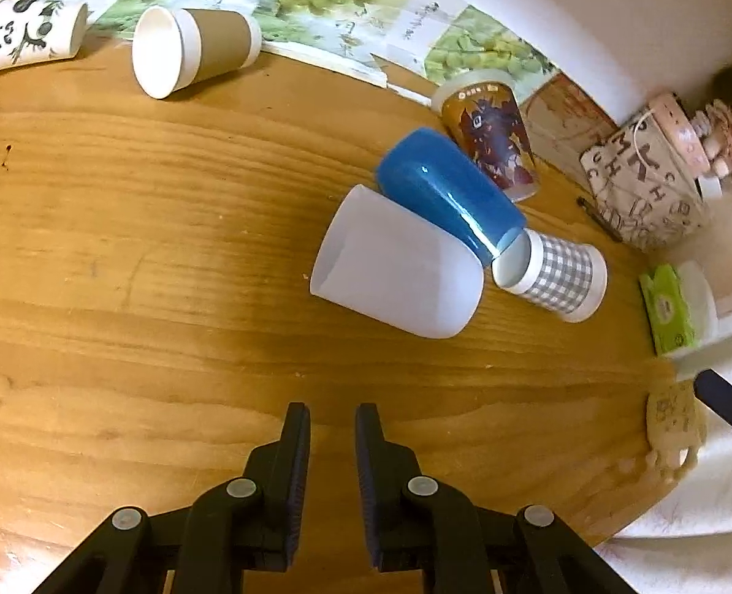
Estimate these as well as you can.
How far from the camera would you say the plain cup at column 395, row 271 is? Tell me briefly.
I'd say 188 mm.
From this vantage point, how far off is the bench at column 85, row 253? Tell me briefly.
Looks like 165 mm.
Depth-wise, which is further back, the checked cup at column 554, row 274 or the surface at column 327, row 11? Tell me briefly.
The surface at column 327, row 11 is the farther one.
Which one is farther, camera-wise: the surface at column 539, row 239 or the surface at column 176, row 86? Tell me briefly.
The surface at column 539, row 239 is farther.
